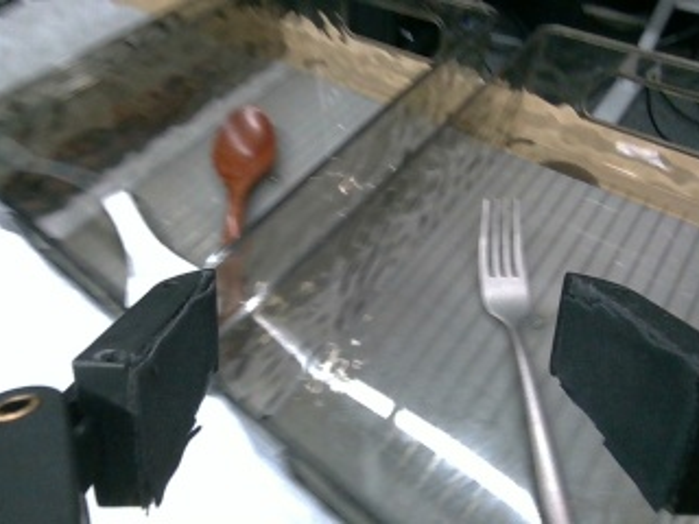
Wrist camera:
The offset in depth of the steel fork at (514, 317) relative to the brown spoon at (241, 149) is -6.0cm.
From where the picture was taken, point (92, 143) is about 29.1cm away.
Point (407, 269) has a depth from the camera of 25.6cm.
